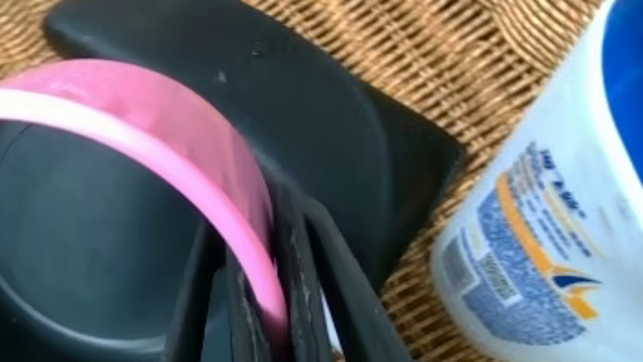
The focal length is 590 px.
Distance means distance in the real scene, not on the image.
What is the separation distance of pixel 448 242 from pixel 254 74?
91 mm

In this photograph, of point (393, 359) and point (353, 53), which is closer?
point (393, 359)

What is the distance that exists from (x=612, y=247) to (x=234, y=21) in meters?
0.167

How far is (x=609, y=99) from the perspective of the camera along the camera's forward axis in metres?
0.095

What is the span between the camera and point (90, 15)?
235mm

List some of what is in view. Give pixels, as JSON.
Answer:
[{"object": "pink cup", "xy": [95, 99]}]

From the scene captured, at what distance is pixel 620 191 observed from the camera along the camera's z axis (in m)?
0.098

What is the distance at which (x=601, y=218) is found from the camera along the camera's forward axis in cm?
10.5

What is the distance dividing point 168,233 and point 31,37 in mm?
202

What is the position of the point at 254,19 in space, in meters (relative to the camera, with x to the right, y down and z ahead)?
(-0.027, -0.062, 0.233)

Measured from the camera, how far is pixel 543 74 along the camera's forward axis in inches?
9.63

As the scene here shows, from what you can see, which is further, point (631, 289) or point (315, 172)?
point (315, 172)

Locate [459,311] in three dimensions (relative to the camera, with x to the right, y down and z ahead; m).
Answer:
(0.044, 0.043, 0.202)

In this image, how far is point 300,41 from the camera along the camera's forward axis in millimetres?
228

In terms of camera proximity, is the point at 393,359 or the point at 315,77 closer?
the point at 393,359

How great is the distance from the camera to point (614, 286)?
113 millimetres

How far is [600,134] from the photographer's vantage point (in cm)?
9.7

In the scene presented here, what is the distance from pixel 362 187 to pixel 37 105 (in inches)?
5.86
